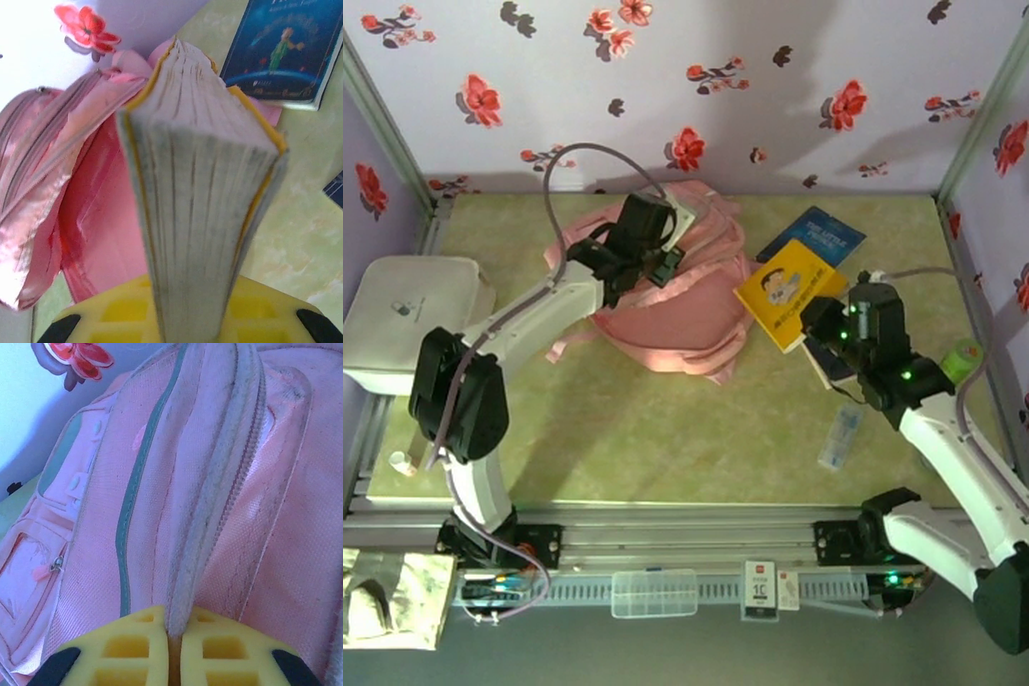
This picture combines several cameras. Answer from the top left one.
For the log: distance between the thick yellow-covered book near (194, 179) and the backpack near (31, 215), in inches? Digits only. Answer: 8.3
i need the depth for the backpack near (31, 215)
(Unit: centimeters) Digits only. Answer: 22.4
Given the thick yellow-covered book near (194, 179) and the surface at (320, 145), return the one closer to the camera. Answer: thick yellow-covered book near (194, 179)
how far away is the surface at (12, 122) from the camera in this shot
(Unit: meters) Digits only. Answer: 0.267
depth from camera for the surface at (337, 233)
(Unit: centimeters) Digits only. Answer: 24.1
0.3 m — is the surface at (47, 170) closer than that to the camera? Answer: yes
